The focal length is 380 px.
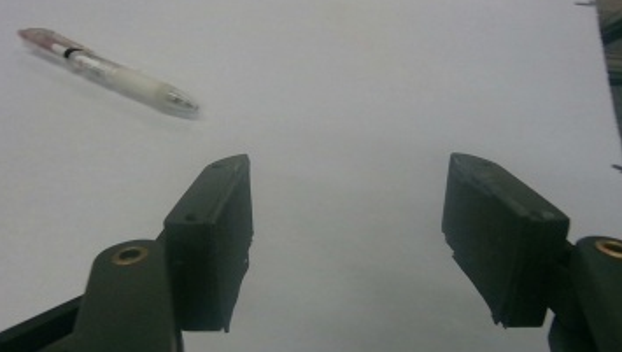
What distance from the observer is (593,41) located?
0.200 meters

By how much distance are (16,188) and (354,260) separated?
0.522 feet

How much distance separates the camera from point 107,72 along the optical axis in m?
0.212

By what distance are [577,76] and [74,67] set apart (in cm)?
27.4

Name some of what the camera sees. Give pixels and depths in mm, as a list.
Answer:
- pen (107,72): 212 mm

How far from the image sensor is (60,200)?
172 mm

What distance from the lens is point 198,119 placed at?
0.633 ft

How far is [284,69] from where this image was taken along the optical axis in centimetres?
20.9

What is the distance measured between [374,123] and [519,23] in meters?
0.112

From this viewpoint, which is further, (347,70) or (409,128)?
(347,70)

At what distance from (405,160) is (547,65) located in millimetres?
97

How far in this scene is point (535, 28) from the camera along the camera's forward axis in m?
0.209

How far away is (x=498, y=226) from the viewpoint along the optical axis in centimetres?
7.9

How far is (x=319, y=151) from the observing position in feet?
0.568

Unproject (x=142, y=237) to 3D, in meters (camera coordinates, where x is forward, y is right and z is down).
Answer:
(0.156, -0.068, 0.025)

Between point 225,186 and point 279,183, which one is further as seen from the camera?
point 279,183

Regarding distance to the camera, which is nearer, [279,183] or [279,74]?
[279,183]

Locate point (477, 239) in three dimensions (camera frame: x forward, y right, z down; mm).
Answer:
(87, 39, 15)
